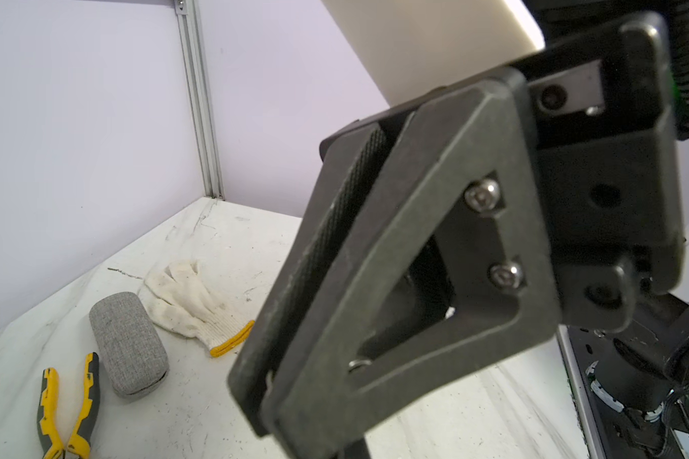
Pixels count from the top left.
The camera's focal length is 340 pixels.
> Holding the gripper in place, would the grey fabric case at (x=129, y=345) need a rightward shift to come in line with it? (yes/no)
Yes.
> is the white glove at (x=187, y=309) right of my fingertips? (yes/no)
No.
